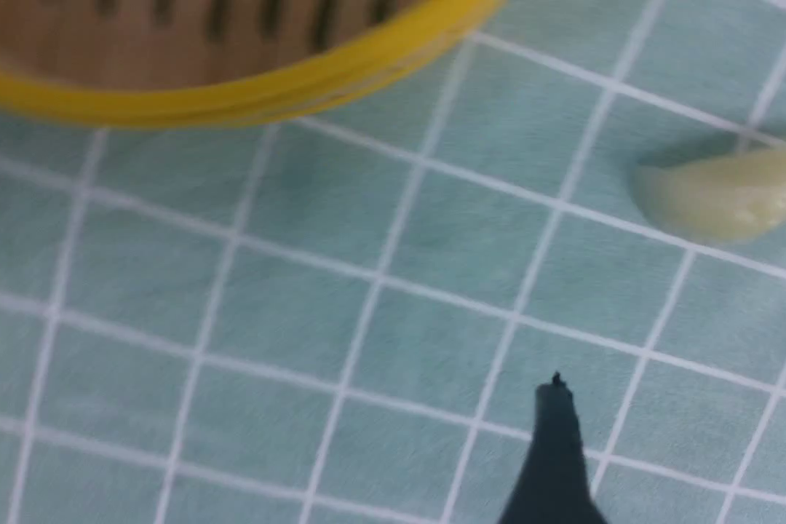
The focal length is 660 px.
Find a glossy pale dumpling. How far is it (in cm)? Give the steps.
Location: (720, 199)
Opposite edges: (727, 155), (743, 240)
Apparent size = √((743 − 727)² + (240 − 155)²) = 86 px
True size ≈ 2.7 cm
Depth = focal length × true size ÷ apparent size = 660 × 2.7 ÷ 86 = 20.7 cm
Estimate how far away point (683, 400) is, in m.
0.229
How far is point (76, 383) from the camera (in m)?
0.218
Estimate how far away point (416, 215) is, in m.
0.212
